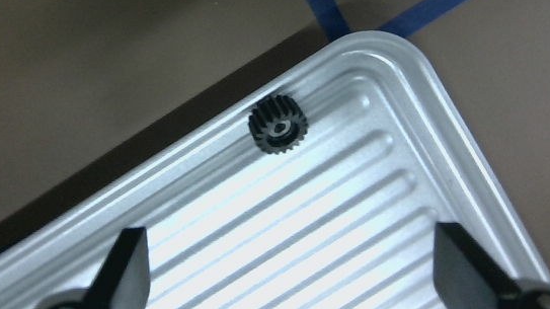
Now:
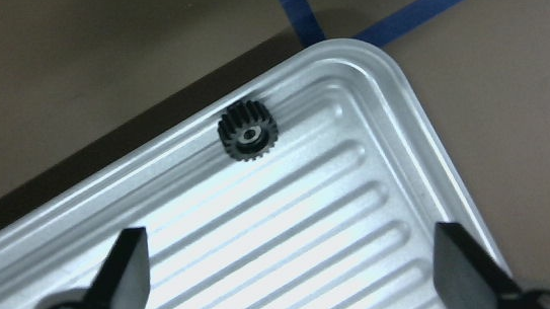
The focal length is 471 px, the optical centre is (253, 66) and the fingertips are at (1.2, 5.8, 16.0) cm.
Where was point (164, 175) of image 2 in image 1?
[198, 169]
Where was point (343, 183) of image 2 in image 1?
[372, 172]
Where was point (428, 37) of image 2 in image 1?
[453, 26]
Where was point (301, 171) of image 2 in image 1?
[330, 162]
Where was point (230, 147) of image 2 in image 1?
[261, 140]
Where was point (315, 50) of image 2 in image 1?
[341, 43]
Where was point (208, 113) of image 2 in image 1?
[238, 109]
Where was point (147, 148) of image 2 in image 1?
[179, 144]
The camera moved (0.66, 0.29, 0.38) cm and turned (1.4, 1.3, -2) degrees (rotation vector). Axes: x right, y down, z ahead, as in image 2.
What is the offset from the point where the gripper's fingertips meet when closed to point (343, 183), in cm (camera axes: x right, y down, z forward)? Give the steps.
Match in image 1: (372, 172)
Lens distortion: small
With the camera's turn undone = (372, 172) rotated by (-1.4, -1.3, 2) degrees = (357, 187)
Parallax in x = 357 - 343 = 14 px
Pixels from centre = 357 - 253 = 104 px
Depth = (focal length * move right - pixels from centre * move ahead) / parallax = (471 * 0.66 - 104 * 0.38) / 14 = (310.86 - 39.52) / 14 = 271.34 / 14 = 19.4 cm
Right of the camera = (x - centre x) * depth / focal length = (343 - 253) * 19.4 / 471 = 3.7 cm
Down from the camera = (y - centre y) * depth / focal length = (183 - 66) * 19.4 / 471 = 4.8 cm
From the fingertips = (right, down, depth) - fingertips = (3.7, 4.8, 19.4) - (1.2, 5.8, 16.0) = (2.5, -1.0, 3.4) cm
Would closing now pinch that exact spot? no
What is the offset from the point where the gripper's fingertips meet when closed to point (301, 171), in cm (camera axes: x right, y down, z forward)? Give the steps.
Match in image 1: (330, 162)
Lens distortion: small
With the camera's turn undone = (330, 162) rotated by (-1.4, -1.3, 2) degrees = (316, 176)
Parallax in x = 316 - 301 = 15 px
Pixels from centre = 316 - 253 = 63 px
Depth = (focal length * move right - pixels from centre * move ahead) / parallax = (471 * 0.66 - 63 * 0.38) / 15 = (310.86 - 23.94) / 15 = 286.92 / 15 = 19.1 cm
Right of the camera = (x - centre x) * depth / focal length = (301 - 253) * 19.1 / 471 = 1.9 cm
Down from the camera = (y - centre y) * depth / focal length = (171 - 66) * 19.1 / 471 = 4.3 cm
From the fingertips = (right, down, depth) - fingertips = (1.9, 4.3, 19.1) - (1.2, 5.8, 16.0) = (0.7, -1.5, 3.1) cm
Would closing now pinch that exact spot? no
